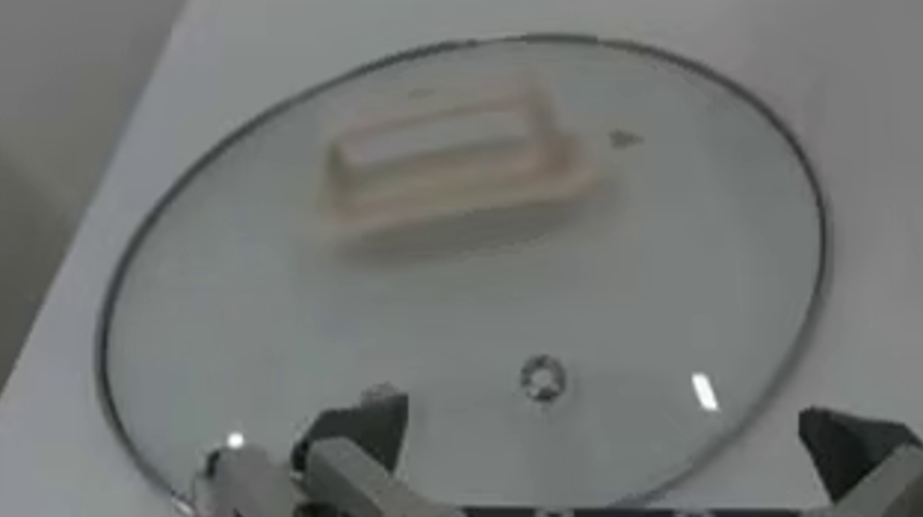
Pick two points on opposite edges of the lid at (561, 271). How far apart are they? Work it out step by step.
Real size ≈ 27.8 cm
Edge pixels: (120, 264), (824, 276)
Size in pixels = sqrt((824 - 120)^2 + (276 - 264)^2) = 704 px
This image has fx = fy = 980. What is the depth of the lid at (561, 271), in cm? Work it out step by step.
Distance from the camera = focal length * real size / size in pixels = 980 * 27.8 / 704 = 38.7 cm
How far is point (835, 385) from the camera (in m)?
0.307
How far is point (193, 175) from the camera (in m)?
0.437
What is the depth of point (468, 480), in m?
0.295
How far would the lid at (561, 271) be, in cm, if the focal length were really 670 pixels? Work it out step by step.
Distance from the camera = focal length * real size / size in pixels = 670 * 27.8 / 704 = 26.5 cm
